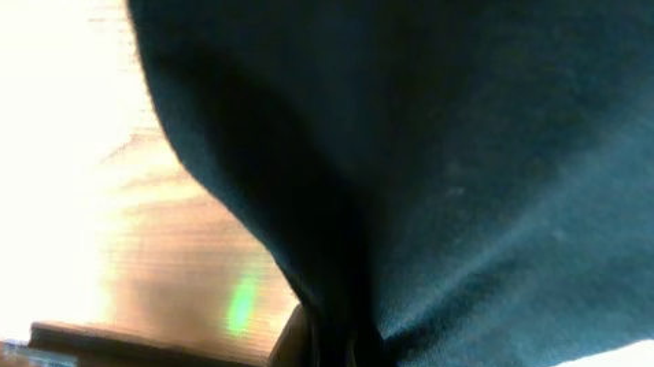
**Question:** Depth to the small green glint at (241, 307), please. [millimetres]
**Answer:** 219

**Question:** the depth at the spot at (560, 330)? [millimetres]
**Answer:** 147

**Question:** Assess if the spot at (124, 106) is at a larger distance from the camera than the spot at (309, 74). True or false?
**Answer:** true

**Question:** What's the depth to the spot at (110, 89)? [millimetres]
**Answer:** 119

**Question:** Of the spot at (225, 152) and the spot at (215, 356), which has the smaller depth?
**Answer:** spot at (225, 152)

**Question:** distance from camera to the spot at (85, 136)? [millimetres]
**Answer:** 138

